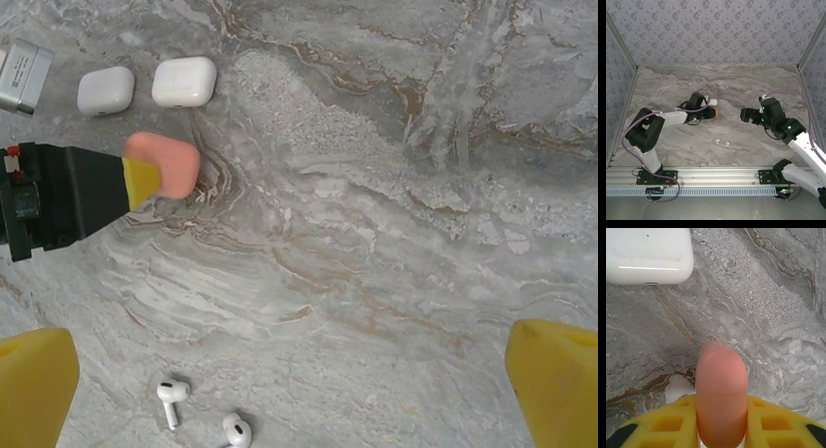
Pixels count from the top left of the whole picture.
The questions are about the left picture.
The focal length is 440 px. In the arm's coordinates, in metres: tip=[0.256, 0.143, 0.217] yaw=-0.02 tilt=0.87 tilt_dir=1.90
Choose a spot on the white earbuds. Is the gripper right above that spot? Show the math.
White earbuds: at (170, 397)
Where the gripper would land: (417, 341)
Error right in the picture: about -0.171 m
Error up in the picture: about -0.033 m
Picture right, in the arm's axes = (cos(yaw), sin(yaw)) = (cos(-0.02), sin(-0.02)) = (1.000, -0.020)
Picture up, in the arm's axes = (-sin(yaw), cos(yaw)) = (0.020, 1.000)
Move = error right * picture right + error up * picture up = -0.171 * (1.000, -0.020) + (-0.033) * (0.020, 1.000) = (-0.172, -0.030) m
Target = tip + move = (0.256, 0.143) + (-0.172, -0.030) = (0.084, 0.113) m
Length of the move = sqrt((-0.172)^2 + (-0.030)^2) = 0.175 m
Lined up (within 0.02 m)? 0.175 >= 0.02, so no
